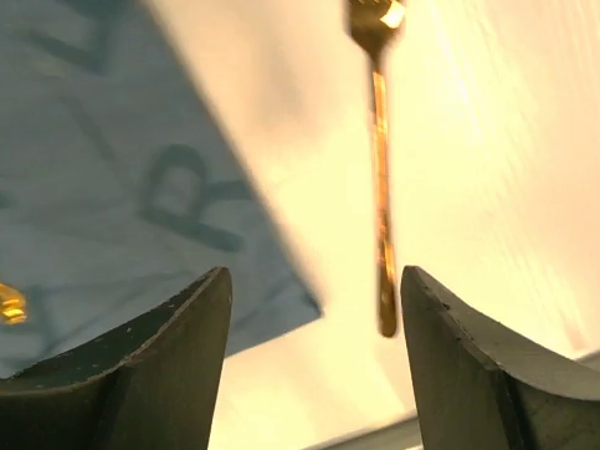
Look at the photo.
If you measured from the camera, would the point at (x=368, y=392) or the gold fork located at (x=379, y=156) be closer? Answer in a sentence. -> The gold fork located at (x=379, y=156) is closer.
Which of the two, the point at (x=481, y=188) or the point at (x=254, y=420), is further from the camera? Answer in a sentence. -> The farther one is the point at (x=254, y=420).
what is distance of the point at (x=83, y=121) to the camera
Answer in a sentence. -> The camera is 21.9 cm from the point at (x=83, y=121).
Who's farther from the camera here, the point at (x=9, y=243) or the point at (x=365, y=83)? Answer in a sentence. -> The point at (x=9, y=243) is further away.
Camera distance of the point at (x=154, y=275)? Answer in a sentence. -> It's about 25.6 cm away.
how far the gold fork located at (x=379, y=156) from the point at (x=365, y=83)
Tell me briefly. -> ~3.4 cm
